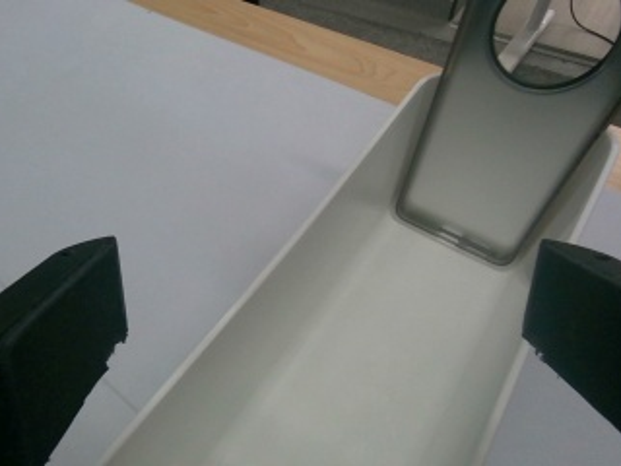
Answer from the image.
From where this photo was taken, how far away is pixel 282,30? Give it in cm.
47.3 cm from the camera.
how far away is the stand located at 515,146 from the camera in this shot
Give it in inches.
I'd say 9.1 in.
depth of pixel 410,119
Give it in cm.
I'd estimate 23.9 cm.
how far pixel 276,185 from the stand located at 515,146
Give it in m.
Around 0.160 m.
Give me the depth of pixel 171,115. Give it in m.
I'd say 0.363 m.
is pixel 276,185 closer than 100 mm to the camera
No.
